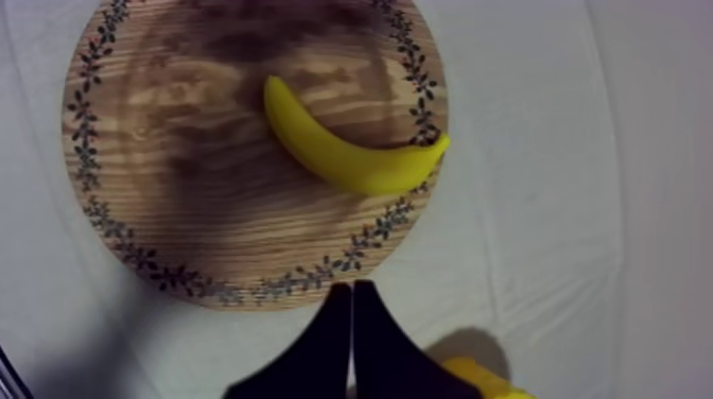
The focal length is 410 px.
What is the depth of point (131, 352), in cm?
29.3
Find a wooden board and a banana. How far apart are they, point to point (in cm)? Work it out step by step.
Wooden board: pixel (158, 159), depth ≈ 27.4 cm
Banana: pixel (345, 149), depth ≈ 28.3 cm
Offset across the image ≈ 13.8 cm
Depth offset = 28.3 - 27.4 = 0.9 cm
Distance = √(offset across the image² + depth offset²) = √(13.8² + 0.9²) = 13.8 cm
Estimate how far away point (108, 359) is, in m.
0.29
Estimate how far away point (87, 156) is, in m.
0.25
